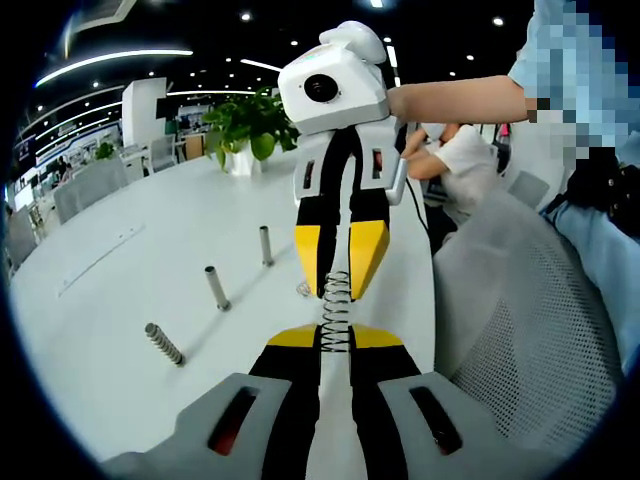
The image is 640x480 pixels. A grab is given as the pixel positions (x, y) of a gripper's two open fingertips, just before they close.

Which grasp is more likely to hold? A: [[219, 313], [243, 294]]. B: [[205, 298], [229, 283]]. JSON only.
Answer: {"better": "B", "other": "misses"}

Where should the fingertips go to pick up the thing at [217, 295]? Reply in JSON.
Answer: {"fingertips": [[203, 295], [230, 285]]}

